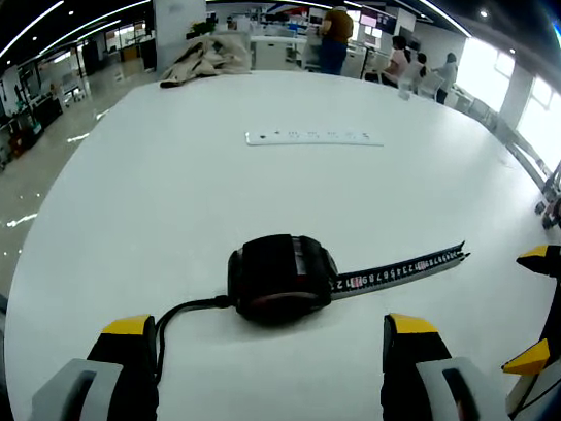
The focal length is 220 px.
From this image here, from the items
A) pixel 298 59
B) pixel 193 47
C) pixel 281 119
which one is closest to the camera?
pixel 281 119

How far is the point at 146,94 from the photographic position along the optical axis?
582 mm

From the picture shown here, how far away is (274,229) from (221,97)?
18.14 inches

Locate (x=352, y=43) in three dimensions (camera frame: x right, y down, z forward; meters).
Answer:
(1.164, -2.702, 2.658)

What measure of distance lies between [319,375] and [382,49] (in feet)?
13.216

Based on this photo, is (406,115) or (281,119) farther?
(406,115)

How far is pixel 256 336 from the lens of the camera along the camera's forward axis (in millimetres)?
179

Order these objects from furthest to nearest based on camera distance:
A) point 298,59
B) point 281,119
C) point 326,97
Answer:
point 298,59 → point 326,97 → point 281,119

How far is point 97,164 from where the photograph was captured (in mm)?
324

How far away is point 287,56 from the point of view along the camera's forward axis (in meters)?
2.562

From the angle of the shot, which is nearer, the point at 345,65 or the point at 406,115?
the point at 406,115

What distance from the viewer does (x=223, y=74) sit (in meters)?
0.713

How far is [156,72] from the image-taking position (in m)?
0.789

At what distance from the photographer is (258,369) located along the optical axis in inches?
6.23

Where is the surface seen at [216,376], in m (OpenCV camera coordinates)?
(-0.058, 0.148, 0.149)

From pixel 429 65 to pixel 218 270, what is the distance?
441.4cm

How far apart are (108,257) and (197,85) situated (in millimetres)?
639

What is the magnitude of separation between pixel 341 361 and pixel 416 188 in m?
0.321

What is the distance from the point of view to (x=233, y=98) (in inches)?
20.94

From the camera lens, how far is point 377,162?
383mm

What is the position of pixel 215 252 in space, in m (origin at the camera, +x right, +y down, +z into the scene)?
(-0.073, 0.047, 0.235)

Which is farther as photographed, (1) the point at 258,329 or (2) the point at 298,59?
(2) the point at 298,59

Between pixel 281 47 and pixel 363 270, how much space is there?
3.236 m
